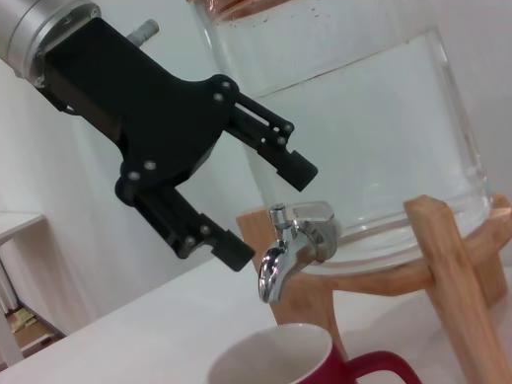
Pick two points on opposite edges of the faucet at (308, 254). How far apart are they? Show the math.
Physical size ≈ 4.2 cm
Edge pixels: (268, 248), (330, 258)
Size in pixels = √((330 − 268)² + (258 − 248)²) = 63 px
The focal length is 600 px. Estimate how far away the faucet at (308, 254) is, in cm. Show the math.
Depth = focal length × physical size / size in pixels = 600 × 4.2 / 63 = 40.0 cm
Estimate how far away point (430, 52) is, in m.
0.37
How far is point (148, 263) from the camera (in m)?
1.22
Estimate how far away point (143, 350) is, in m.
0.67
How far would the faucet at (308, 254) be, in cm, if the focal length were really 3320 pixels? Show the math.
Depth = focal length × physical size / size in pixels = 3320 × 4.2 / 63 = 221.3 cm
